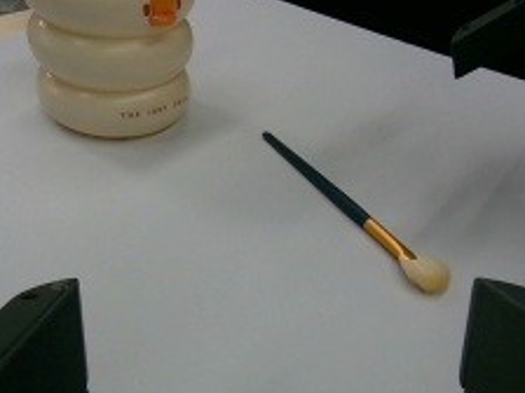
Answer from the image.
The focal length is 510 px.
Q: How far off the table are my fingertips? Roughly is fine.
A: 10 cm.
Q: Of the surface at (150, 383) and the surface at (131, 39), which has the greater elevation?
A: The surface at (131, 39).
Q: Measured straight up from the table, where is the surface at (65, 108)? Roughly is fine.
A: 2 cm.
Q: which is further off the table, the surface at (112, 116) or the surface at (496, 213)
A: The surface at (112, 116).
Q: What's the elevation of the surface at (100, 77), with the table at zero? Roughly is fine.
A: 4 cm.
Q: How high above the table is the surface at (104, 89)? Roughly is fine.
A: 4 cm.
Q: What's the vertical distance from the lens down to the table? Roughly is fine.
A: 18 cm.
